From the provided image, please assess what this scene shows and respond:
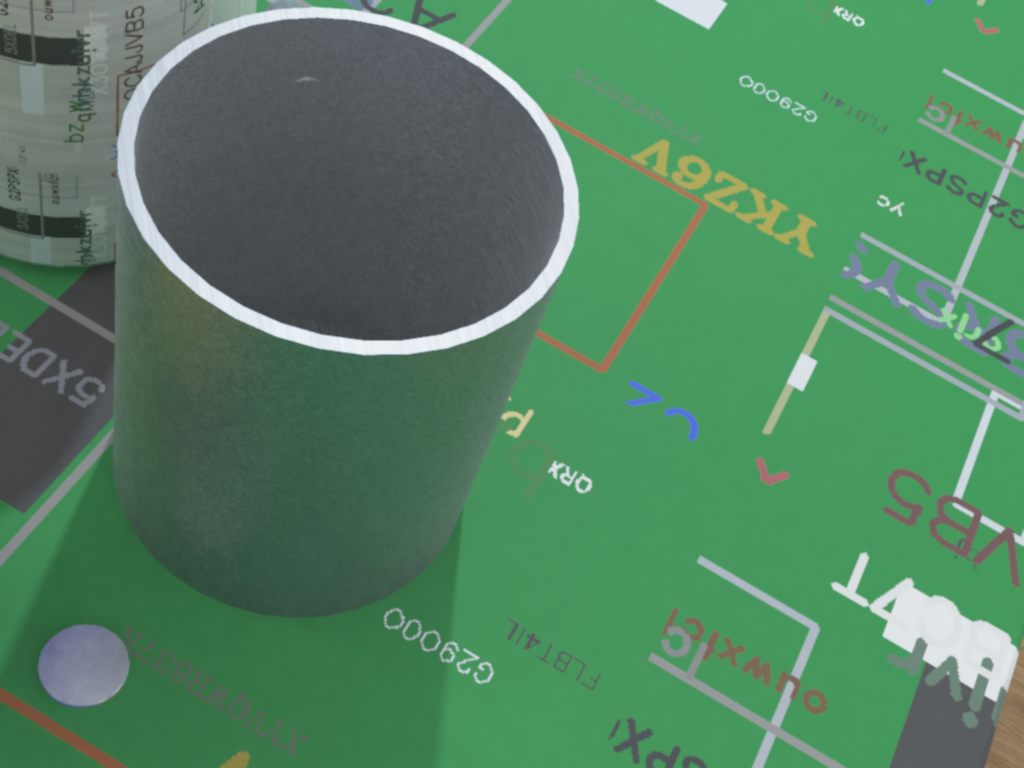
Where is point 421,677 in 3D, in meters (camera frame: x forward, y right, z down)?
(0.340, -0.022, 0.071)

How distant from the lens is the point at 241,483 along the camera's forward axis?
29.3 centimetres

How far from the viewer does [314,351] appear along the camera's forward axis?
0.251 m

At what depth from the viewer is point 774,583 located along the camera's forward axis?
379 mm

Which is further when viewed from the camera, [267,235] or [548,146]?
[267,235]

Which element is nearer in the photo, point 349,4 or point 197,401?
point 197,401

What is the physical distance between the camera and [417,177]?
336mm

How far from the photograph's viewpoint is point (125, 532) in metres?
0.343

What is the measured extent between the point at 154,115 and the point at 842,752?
22.7 cm

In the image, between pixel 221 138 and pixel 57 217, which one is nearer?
pixel 221 138

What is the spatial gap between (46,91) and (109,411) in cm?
8.3

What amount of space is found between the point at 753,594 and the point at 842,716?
0.039 meters

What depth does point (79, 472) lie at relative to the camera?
0.349m

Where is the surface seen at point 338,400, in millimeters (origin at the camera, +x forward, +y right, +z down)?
(264, -33, 3)

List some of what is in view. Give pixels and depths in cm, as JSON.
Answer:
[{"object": "coin", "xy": [83, 666], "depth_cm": 31.9}]

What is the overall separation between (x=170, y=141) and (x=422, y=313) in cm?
9.2

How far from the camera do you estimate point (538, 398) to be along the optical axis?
1.298 feet

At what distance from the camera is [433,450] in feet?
0.956
